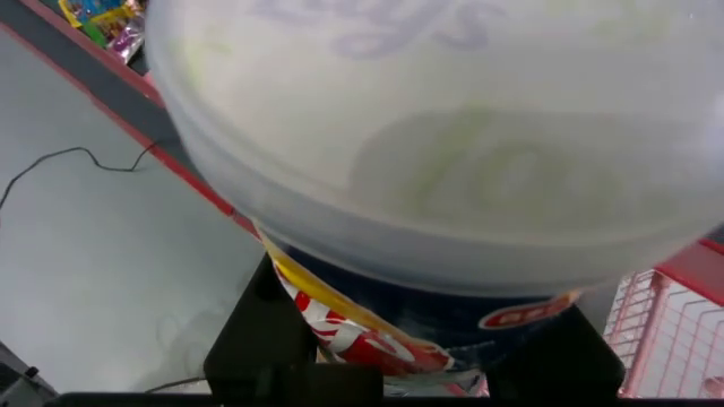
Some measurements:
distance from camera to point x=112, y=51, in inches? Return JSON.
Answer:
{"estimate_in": 39.0}
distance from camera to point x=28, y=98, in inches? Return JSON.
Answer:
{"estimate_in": 62.9}
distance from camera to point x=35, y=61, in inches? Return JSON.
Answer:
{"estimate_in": 66.7}
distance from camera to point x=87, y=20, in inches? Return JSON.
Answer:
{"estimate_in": 41.6}
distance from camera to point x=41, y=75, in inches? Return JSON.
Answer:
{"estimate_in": 65.1}
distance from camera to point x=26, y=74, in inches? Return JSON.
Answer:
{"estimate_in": 65.4}
